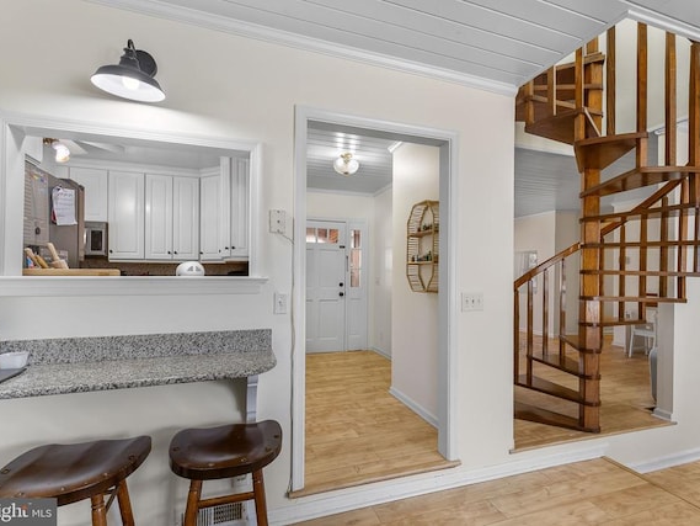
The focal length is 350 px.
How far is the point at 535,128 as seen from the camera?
7.93 ft

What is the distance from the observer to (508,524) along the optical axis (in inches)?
69.6

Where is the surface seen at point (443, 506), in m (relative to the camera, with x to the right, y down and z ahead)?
(0.52, 1.34, 1.92)

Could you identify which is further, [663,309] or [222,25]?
[663,309]

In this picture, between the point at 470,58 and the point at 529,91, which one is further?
the point at 529,91

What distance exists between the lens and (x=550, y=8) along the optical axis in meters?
1.54

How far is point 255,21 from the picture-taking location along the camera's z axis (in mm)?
1749

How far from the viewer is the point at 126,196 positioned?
4.04 metres

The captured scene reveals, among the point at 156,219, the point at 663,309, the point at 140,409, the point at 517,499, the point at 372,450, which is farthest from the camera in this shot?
the point at 156,219

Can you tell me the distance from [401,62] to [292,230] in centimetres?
116

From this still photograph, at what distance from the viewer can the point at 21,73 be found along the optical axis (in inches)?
60.1

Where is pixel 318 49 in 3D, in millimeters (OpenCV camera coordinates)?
(-166, -1135, 1893)

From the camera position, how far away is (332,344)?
17.9 feet

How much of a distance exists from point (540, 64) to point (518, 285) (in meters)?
1.62

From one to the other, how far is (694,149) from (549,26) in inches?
43.6

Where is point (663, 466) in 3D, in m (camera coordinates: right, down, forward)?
(2.48, 1.60, 2.67)

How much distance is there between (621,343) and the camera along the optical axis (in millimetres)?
5763

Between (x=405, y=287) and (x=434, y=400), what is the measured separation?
1053 mm

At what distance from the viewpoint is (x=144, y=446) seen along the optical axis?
1407 millimetres

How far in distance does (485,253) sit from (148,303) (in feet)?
6.16

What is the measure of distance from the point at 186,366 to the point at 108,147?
297 cm

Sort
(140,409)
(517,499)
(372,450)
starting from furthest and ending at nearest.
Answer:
(372,450), (517,499), (140,409)

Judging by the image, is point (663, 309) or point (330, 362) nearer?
point (663, 309)
